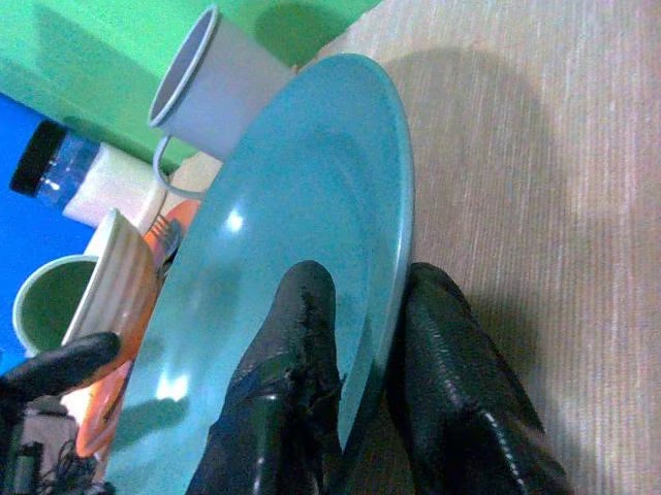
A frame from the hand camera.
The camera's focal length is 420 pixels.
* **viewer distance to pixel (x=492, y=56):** 16.6 cm
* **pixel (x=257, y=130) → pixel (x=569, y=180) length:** 15.0 cm
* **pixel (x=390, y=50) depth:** 23.0 cm
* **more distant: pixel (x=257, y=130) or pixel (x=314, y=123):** Pixel (x=257, y=130)
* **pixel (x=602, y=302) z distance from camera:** 10.4 cm
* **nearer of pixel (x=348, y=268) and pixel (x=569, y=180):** Pixel (x=569, y=180)
